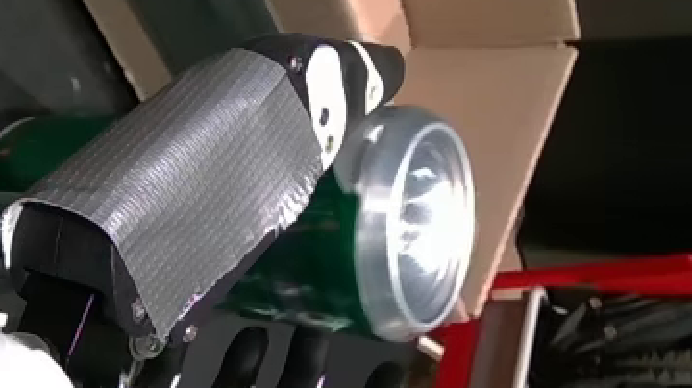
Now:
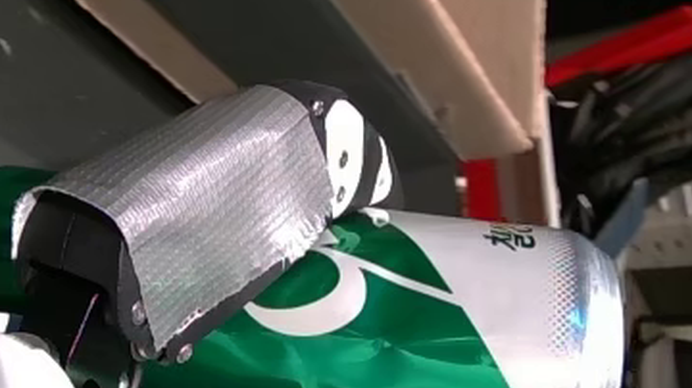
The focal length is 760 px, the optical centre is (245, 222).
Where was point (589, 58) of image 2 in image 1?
[587, 274]
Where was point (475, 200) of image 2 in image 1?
[447, 373]
